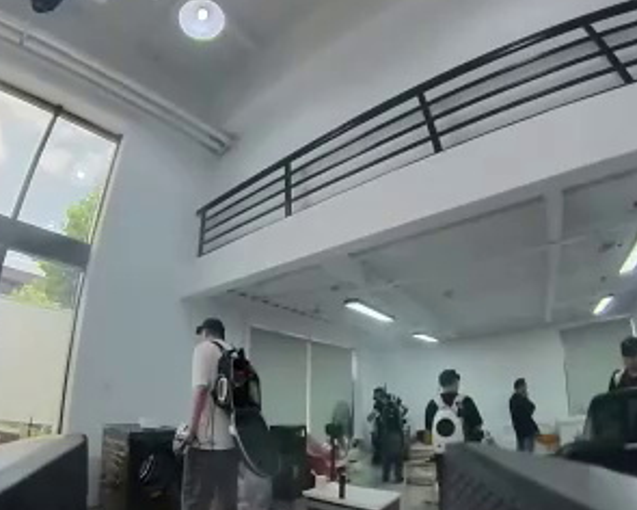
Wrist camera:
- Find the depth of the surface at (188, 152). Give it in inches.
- Roughly 176.5 in.
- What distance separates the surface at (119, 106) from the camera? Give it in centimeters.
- About 364.9 cm from the camera.
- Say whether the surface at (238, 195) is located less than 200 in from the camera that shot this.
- Yes
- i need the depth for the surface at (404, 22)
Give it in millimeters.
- Roughly 3195 mm from the viewpoint.
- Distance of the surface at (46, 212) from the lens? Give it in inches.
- The depth is 111.4 in.
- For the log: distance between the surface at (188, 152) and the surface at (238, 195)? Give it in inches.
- My estimate is 50.3 in.
